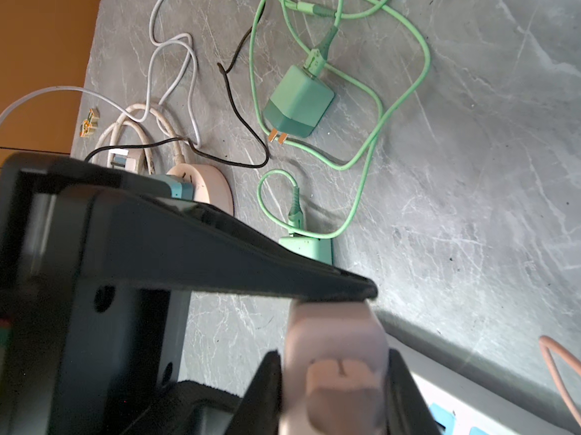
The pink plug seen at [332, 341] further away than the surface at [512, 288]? Nope
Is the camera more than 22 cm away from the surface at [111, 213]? Nope
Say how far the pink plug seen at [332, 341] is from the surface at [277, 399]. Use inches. The distance is about 0.7 in.
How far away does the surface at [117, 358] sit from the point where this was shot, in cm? The depth is 11.6 cm.
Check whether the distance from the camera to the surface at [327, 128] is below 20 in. Yep
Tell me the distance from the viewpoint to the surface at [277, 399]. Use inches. Roughly 3.2 in from the viewpoint.
